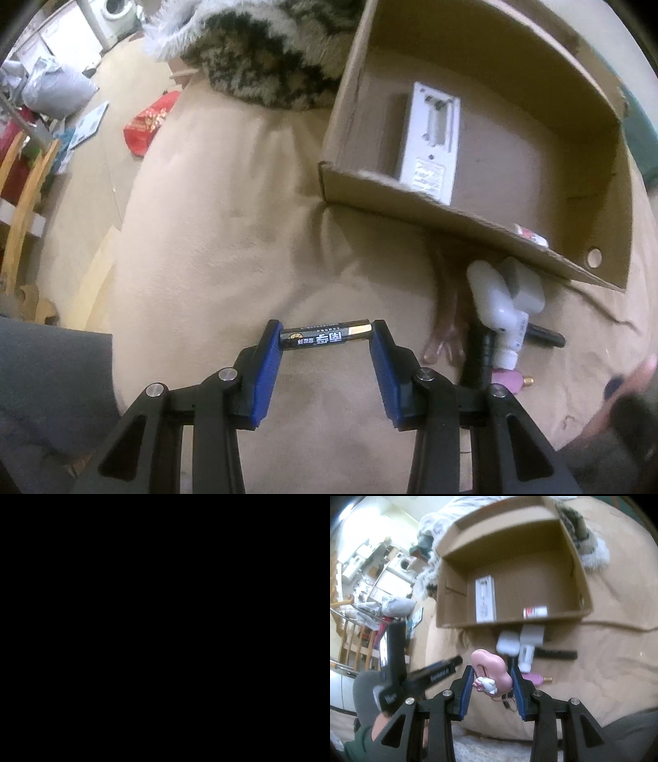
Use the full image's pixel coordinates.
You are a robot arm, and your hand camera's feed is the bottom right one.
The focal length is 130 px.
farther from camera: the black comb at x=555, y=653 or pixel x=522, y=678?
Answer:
black comb at x=555, y=653
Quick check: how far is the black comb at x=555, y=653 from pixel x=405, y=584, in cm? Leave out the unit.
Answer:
303.6
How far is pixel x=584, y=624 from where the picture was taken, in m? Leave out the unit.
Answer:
0.192
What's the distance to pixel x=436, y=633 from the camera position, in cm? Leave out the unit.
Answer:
38.2
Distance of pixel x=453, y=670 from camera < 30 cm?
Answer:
yes
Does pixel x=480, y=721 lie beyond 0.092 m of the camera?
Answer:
yes
